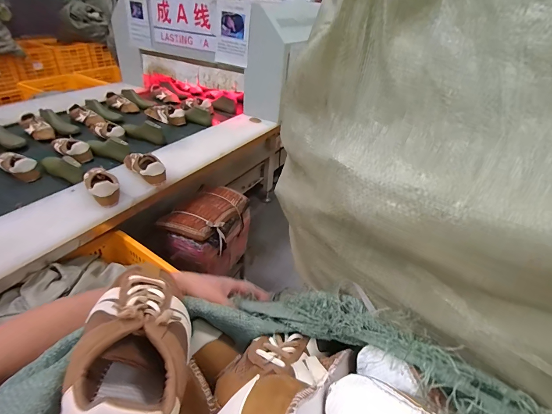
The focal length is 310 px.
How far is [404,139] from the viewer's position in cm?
31.2

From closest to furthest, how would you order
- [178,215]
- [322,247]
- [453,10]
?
1. [453,10]
2. [322,247]
3. [178,215]

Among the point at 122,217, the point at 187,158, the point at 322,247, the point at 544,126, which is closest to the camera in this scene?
the point at 544,126

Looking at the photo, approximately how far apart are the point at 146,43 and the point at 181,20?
37.0 cm

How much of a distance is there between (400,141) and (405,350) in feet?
0.693

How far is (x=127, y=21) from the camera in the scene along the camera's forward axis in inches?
74.98

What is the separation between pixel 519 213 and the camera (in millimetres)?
239

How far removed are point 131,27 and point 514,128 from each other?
2269 mm

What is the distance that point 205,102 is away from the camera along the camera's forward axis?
1.866 m

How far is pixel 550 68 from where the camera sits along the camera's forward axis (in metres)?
0.246

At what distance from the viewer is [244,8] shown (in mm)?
1614

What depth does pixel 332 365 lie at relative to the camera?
30.8cm

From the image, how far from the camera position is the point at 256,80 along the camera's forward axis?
5.887ft

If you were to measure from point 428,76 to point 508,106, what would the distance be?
72mm

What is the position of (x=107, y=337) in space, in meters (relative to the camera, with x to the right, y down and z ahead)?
(-0.131, 0.101, 0.236)

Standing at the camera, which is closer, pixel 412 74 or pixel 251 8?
pixel 412 74

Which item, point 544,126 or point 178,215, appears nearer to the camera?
point 544,126

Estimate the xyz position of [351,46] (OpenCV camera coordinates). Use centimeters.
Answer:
(7.9, -16.9, 32.8)

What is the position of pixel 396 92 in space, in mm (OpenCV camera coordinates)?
(122, -116, 318)

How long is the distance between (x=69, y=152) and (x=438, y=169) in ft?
4.468

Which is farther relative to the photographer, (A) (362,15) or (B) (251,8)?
(B) (251,8)

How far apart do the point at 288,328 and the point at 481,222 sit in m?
0.235

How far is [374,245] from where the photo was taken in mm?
338
